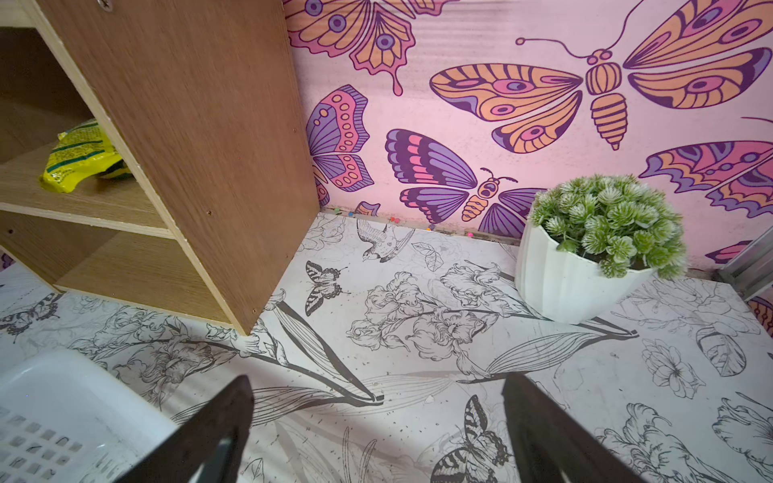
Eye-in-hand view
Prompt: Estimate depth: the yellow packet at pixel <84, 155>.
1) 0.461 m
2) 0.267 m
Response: 2)

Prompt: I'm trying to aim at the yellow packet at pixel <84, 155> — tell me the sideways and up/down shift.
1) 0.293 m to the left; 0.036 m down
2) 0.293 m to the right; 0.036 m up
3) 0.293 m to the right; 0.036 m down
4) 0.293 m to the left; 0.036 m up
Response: 4)

